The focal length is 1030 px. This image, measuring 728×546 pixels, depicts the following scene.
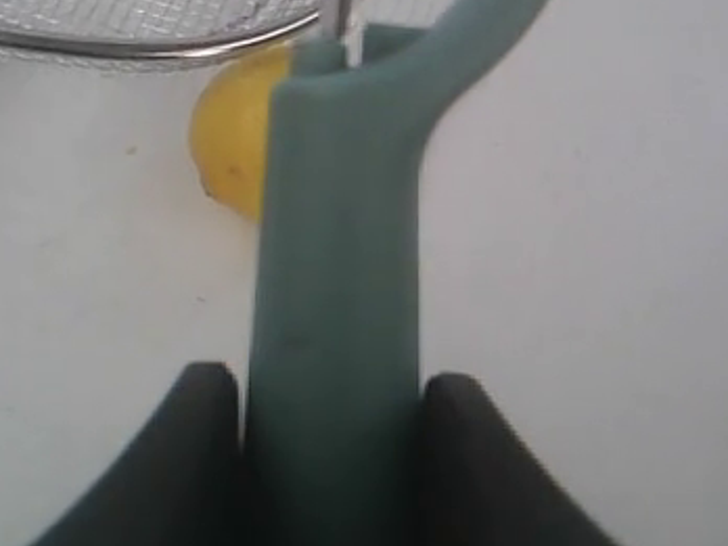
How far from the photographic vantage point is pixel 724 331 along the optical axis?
1.217ft

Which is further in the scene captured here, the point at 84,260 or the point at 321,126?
the point at 84,260

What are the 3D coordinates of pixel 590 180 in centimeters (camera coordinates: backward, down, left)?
(-39.2, -3.5, -8.6)

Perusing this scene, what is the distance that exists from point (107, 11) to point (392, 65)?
31.1 centimetres

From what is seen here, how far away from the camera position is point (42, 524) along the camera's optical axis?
1.050 feet

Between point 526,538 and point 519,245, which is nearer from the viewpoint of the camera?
point 526,538

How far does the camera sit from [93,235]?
0.36 meters

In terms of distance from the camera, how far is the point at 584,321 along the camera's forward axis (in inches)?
14.45

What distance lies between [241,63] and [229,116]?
0.02 metres

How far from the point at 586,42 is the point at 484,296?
4.89 inches

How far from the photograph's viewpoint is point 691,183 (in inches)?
15.56

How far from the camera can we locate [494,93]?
0.41 meters

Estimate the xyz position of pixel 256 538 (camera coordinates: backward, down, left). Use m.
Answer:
(-0.105, 0.026, 0.011)

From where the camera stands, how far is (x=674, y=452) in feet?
1.15

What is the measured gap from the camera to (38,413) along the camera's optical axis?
0.34 metres

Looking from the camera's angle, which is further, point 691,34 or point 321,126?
point 691,34

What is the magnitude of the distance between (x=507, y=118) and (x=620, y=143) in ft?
0.14

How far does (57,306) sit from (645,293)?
8.10 inches

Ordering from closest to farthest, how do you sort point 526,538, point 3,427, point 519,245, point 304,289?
point 526,538
point 304,289
point 3,427
point 519,245

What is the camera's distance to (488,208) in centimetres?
38.3

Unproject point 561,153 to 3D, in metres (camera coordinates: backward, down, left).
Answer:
(-0.395, -0.046, -0.076)

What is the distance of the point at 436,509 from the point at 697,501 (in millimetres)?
265

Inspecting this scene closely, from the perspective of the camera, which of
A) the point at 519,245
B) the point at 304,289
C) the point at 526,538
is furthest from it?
the point at 519,245
